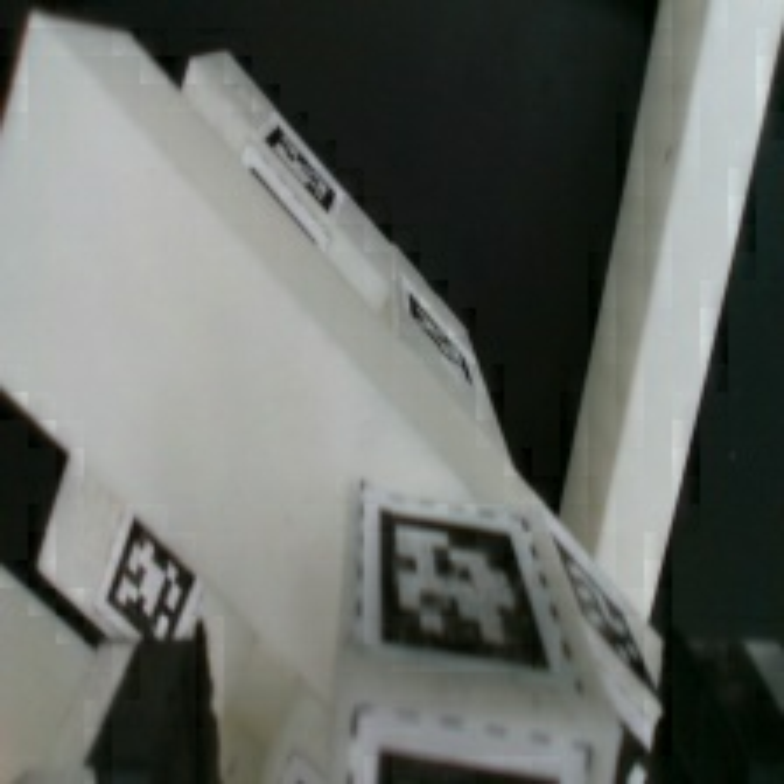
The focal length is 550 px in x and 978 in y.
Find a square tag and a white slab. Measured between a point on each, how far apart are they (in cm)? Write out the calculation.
Square tag: pixel (148, 593), depth ≈ 16.4 cm
White slab: pixel (712, 64), depth ≈ 14.2 cm
Offset in the image plane ≈ 17.3 cm
Depth offset = 16.4 − 14.2 = 2.2 cm
Straight-line distance = √(offset in the image plane² + depth offset²) = √(17.3² + 2.2²) = 17.4 cm
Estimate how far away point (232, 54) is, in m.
0.17
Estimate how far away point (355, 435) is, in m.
0.08
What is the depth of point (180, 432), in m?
0.08
